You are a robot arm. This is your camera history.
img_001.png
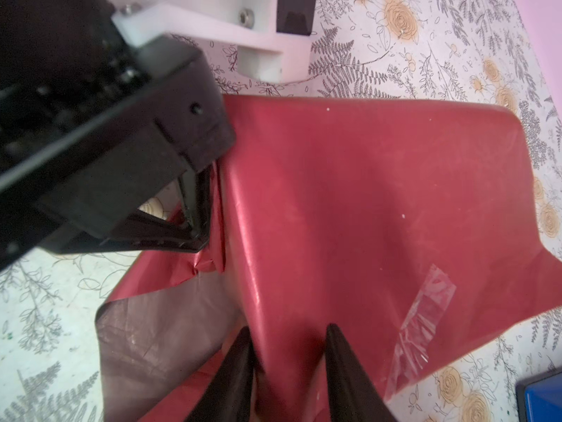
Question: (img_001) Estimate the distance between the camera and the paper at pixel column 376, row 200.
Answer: Around 11.0 centimetres.

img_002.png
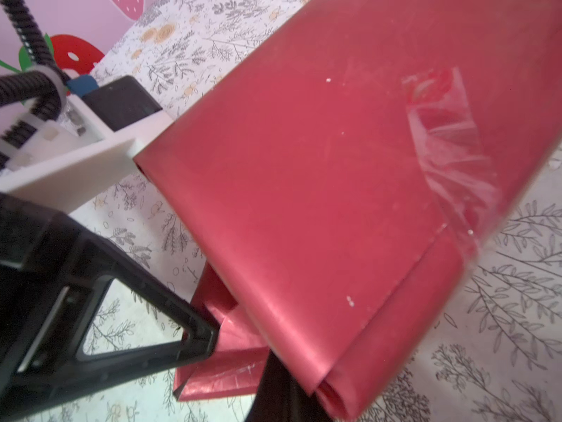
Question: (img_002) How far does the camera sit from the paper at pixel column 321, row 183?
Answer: It's roughly 8.4 centimetres from the lens.

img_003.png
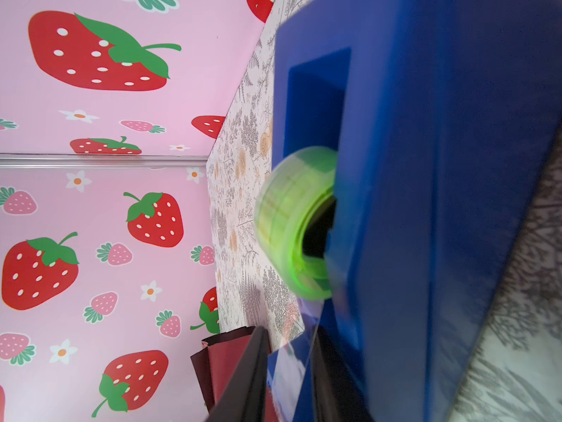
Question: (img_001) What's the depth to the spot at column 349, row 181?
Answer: Looks like 10.6 centimetres.

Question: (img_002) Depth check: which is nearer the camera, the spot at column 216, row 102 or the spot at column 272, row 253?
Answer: That's the spot at column 272, row 253.

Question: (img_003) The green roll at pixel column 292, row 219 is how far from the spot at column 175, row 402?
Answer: Somewhere around 103.7 centimetres.

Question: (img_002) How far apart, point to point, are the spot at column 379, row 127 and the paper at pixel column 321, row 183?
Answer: Estimated: 3.1 centimetres.

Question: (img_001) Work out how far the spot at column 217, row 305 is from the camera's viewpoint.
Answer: The depth is 15.6 centimetres.

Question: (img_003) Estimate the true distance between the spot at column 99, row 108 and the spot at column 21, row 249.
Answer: 51.1 centimetres

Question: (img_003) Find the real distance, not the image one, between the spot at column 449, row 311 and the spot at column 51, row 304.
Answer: approx 99.4 centimetres

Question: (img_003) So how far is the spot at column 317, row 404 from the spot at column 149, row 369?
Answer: About 94.6 centimetres, straight-line.

